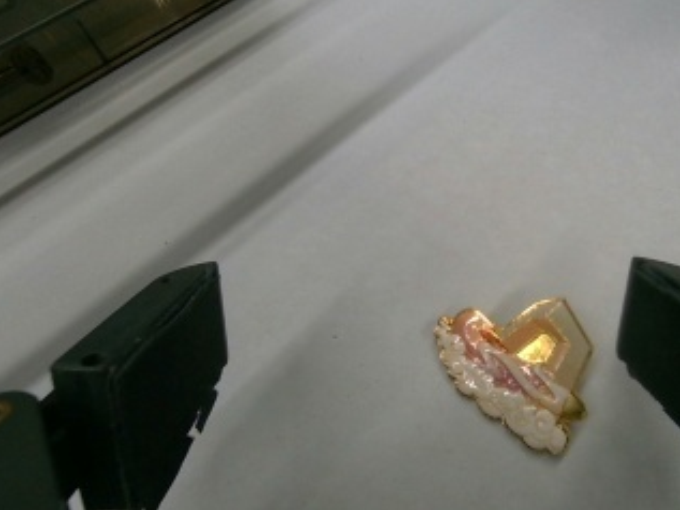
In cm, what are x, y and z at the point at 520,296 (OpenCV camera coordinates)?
(4.8, 1.1, 11.9)

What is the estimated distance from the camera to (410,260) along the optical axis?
13.0cm

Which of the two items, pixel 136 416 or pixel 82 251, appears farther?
pixel 82 251

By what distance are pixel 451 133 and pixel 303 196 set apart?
0.174ft

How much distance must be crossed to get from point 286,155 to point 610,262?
0.344 feet

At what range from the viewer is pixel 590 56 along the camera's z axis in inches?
6.33

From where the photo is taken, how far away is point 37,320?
0.140 metres

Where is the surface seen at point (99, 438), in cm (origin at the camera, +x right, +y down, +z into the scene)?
(-3.1, 2.4, 6.2)

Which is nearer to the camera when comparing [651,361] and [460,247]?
[651,361]

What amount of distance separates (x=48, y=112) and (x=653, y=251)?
0.218 meters

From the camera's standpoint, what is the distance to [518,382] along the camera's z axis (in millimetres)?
102

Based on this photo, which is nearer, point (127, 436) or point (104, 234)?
point (127, 436)

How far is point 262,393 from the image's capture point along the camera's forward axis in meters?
0.118

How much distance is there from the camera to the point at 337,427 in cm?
11.0

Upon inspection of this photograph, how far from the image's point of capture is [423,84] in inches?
6.56

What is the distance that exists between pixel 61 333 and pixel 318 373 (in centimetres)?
7.6

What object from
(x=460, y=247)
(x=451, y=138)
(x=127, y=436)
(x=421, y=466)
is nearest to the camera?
(x=127, y=436)

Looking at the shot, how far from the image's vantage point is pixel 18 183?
17.2 cm

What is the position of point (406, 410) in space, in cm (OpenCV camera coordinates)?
(1.6, 3.7, 11.0)

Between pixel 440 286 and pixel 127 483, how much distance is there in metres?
0.085

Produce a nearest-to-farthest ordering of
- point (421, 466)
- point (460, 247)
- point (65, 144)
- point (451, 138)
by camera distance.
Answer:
point (421, 466) < point (460, 247) < point (451, 138) < point (65, 144)

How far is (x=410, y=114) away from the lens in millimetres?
160

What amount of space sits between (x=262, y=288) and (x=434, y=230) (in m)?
0.052
